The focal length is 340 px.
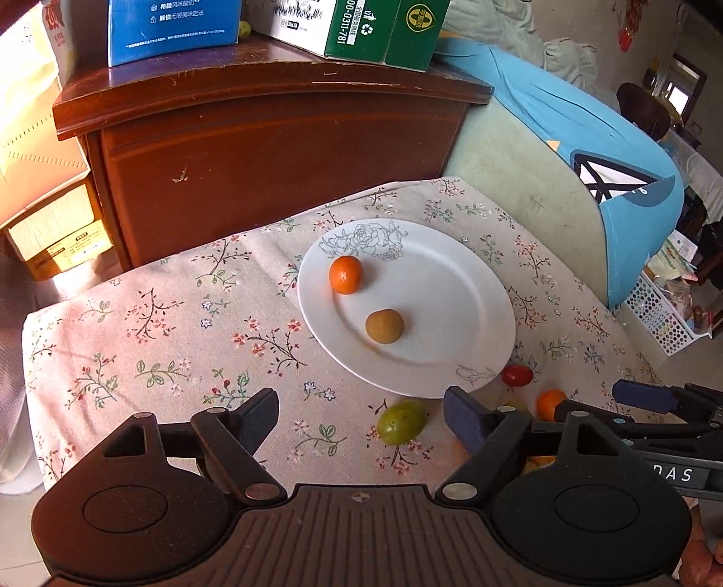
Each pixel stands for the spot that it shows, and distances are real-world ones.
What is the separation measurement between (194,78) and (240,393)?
0.227 meters

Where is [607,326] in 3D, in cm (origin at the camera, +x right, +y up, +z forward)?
(30.8, -1.8, 34.3)

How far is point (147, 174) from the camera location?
21.6 cm

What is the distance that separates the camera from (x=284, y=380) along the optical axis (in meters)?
0.235

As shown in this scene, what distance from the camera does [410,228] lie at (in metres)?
0.357

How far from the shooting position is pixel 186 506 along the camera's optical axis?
0.167 feet

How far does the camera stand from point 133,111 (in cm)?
16.0

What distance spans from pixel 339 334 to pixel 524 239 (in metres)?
0.298

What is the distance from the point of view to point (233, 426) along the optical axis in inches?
3.78

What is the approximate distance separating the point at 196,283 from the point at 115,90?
0.586 ft

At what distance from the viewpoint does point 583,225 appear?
13.93 inches

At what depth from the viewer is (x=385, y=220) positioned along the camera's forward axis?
35.5 cm

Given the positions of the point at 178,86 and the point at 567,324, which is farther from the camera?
the point at 567,324

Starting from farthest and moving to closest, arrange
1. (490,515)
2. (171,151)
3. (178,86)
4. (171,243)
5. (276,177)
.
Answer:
(276,177)
(171,243)
(171,151)
(178,86)
(490,515)

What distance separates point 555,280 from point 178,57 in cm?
47.4

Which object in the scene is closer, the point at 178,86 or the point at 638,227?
the point at 178,86

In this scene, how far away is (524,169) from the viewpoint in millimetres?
390

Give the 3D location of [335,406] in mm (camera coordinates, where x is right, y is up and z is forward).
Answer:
(-19, -67, 232)

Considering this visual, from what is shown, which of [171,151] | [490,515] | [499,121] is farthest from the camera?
[499,121]

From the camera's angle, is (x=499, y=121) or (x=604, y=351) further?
(x=499, y=121)

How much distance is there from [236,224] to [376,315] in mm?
179

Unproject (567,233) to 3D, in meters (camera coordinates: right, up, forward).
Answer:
(0.271, 0.104, 0.378)

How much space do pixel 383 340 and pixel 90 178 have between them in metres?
0.355
